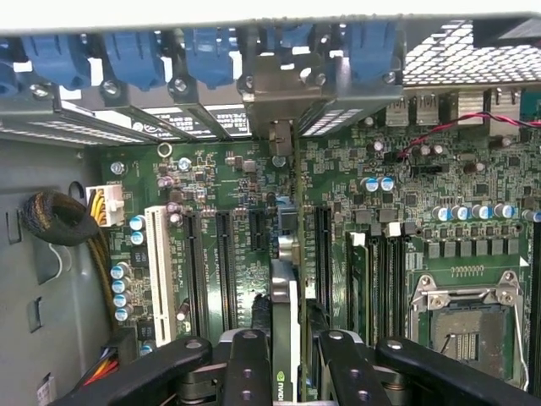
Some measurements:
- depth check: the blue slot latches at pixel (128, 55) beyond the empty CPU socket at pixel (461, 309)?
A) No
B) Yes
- A
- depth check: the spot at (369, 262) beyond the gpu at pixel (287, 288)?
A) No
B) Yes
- B
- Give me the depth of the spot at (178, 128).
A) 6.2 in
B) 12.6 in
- A
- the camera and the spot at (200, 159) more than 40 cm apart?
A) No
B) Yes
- A
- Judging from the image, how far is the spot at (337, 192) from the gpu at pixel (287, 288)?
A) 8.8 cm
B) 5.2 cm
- A
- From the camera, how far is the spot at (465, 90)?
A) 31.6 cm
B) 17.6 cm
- B
